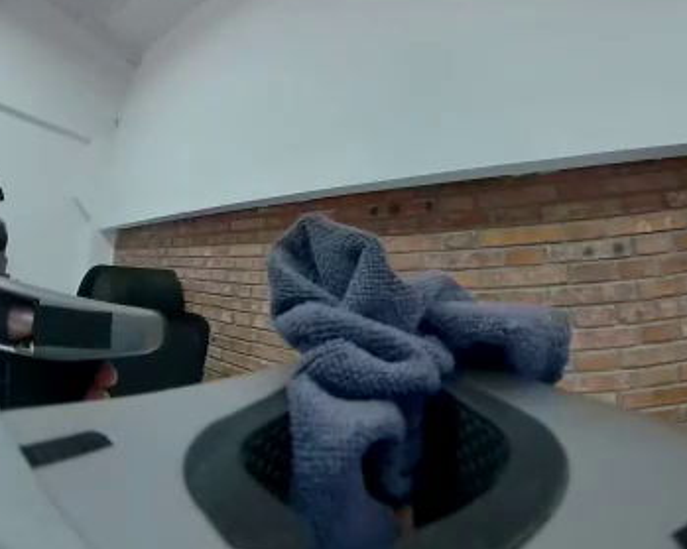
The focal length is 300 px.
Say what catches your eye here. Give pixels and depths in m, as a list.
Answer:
- cloth [374,333]: 0.086 m

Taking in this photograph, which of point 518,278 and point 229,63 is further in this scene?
point 229,63

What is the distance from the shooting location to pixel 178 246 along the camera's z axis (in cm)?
164.3

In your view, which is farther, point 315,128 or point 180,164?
point 180,164

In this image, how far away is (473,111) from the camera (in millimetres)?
672

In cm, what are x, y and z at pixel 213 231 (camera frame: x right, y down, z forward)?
(-66.0, -19.9, 146.0)

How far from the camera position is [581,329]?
2.135 ft

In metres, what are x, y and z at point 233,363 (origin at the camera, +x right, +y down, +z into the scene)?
(-0.487, 0.400, 1.325)

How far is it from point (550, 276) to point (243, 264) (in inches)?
46.38

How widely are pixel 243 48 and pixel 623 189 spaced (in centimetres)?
176.9

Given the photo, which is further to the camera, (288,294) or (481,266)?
(481,266)

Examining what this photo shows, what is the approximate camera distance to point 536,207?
71.2 centimetres

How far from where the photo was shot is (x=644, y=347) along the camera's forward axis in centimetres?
55.7

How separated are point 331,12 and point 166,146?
122.4cm

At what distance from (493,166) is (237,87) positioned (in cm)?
124.4

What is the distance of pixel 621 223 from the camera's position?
58.7 centimetres

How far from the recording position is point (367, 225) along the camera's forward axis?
99.9 centimetres

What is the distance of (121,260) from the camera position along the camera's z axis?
2.140 metres
